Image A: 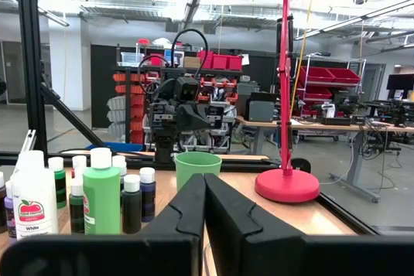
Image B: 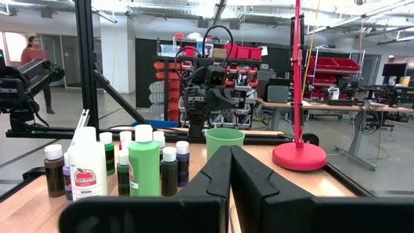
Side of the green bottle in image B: left.
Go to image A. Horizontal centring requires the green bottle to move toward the right.
